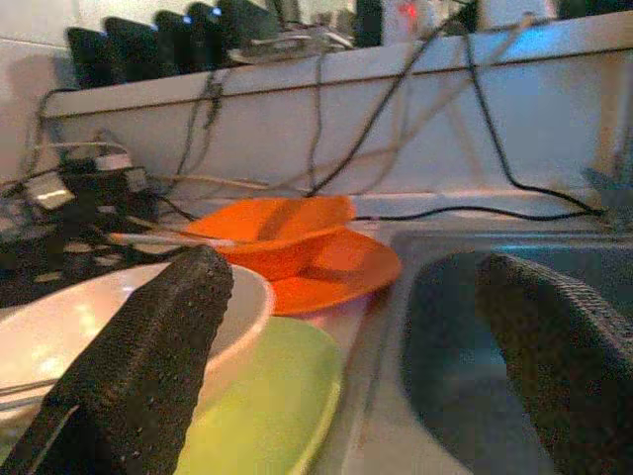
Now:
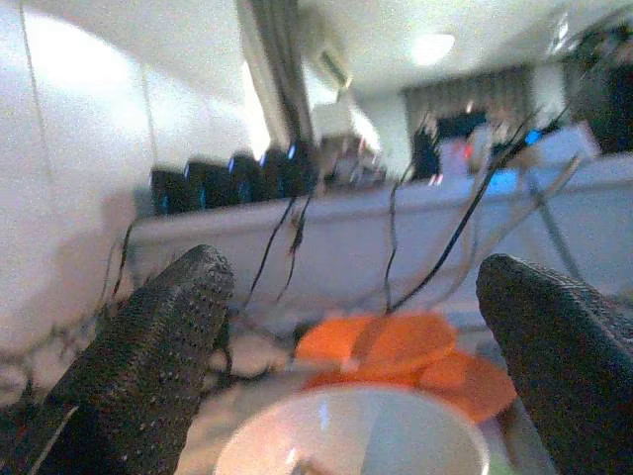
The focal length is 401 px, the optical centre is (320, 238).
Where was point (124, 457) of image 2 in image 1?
on the gripper
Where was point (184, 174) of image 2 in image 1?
[103, 33]
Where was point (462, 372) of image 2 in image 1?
[356, 256]
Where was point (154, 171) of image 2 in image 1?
[71, 29]
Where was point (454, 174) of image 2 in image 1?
[393, 43]
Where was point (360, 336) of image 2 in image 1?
[266, 218]
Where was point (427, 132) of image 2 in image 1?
out of view
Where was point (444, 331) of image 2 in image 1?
[345, 210]
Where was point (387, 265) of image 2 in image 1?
[310, 146]
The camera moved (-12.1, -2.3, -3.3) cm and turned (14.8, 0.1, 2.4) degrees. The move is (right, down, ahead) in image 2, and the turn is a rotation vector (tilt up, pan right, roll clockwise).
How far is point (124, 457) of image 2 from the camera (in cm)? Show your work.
Same point in image 1: it moves with the camera, so can't triangulate
Depth ≈ 5.8 cm
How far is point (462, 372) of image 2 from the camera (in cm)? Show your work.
Same point in image 1: (356, 256)
Lens distortion: small
Corrected for the turn = (356, 256) rotated by (-14.8, -0.1, -2.4) degrees = (360, 362)
Disparity in x = 360 − 462 = -102 px
Pixels from centre = 360 − 320 = 40 px
Depth = (focal length × move right − pixels from centre × move ahead) ÷ disparity = (401 × (-12.1) − 40 × (-3.3)) ÷ (-102) = (-4852.1 − (-132)) ÷ (-102) = -4720.1 ÷ (-102) = 46.3 cm
